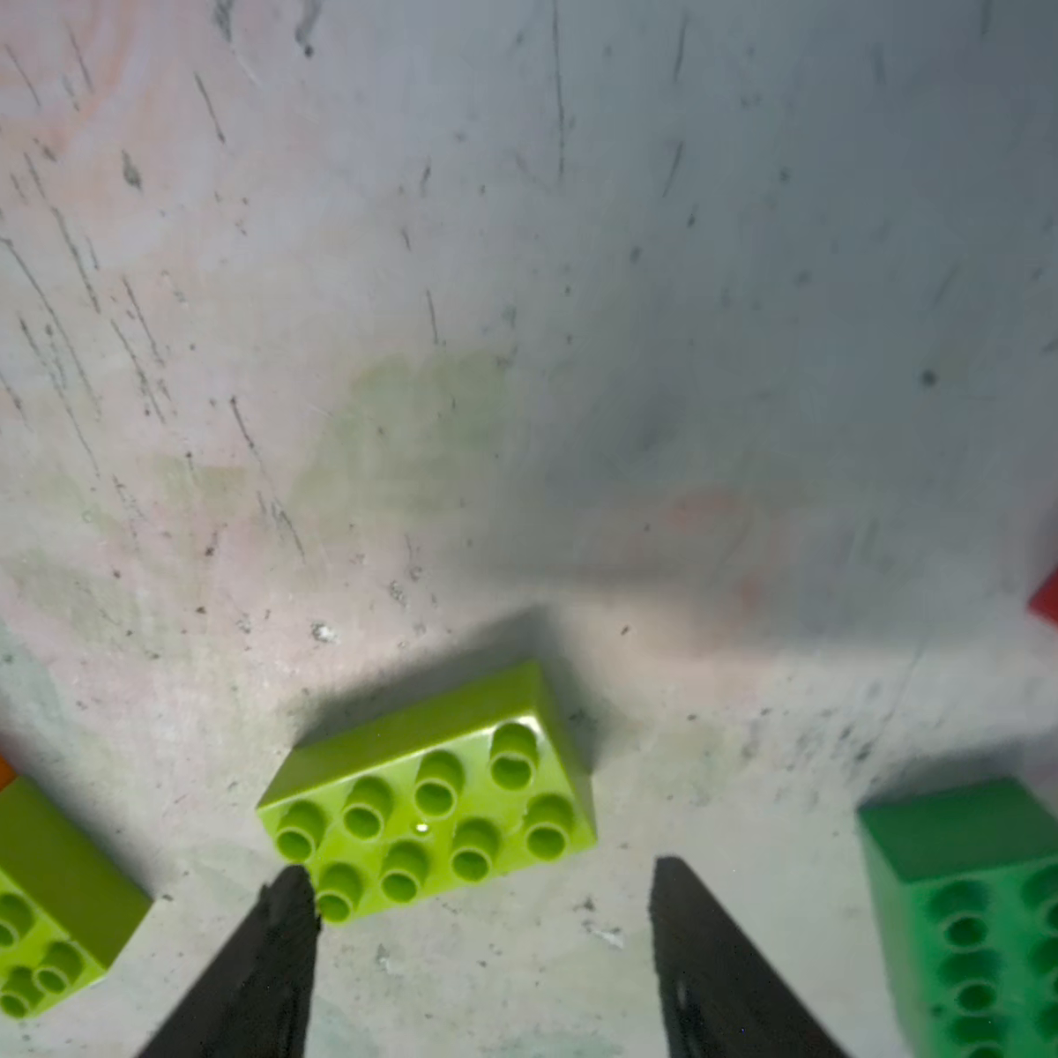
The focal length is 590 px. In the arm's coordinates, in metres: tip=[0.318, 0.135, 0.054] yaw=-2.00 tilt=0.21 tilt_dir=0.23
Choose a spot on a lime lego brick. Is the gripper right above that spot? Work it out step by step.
Lime lego brick: pixel (33, 909)
Where the gripper would land: (486, 783)
Error right in the picture ≈ -0.110 m
Error up in the picture ≈ -0.044 m
Picture right, in the arm's axes = (cos(yaw), sin(yaw)) = (cos(-2.00), sin(-2.00)) = (-0.416, -0.909)
Picture up, in the arm's axes = (-sin(yaw), cos(yaw)) = (0.909, -0.416)
Move = error right × picture right + error up × picture up = -0.110 × (-0.416, -0.909) + (-0.044) × (0.909, -0.416) = (0.006, 0.118) m
Goal = tip + move = (0.318, 0.135) + (0.006, 0.118) = (0.324, 0.253) m
Length of the move = √(0.006² + 0.118²) = 0.118 m
Lined up (within 0.02 m)? 0.118 ≥ 0.02, so no
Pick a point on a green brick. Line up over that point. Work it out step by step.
Green brick: pixel (439, 799)
Where the gripper would land: (486, 783)
Error right in the picture ≈ -0.010 m
Error up in the picture ≈ -0.003 m
Picture right, in the arm's axes = (cos(yaw), sin(yaw)) = (cos(-2.00), sin(-2.00)) = (-0.416, -0.909)
Picture up, in the arm's axes = (-sin(yaw), cos(yaw)) = (0.909, -0.416)
Move = error right × picture right + error up × picture up = -0.010 × (-0.416, -0.909) + (-0.003) × (0.909, -0.416) = (0.001, 0.010) m
Goal = tip + move = (0.318, 0.135) + (0.001, 0.010) = (0.319, 0.145) m
Length of the move = √(0.001² + 0.010²) = 0.010 m
Lined up to begin with (within 0.02 m)? 0.010 < 0.02, so yes
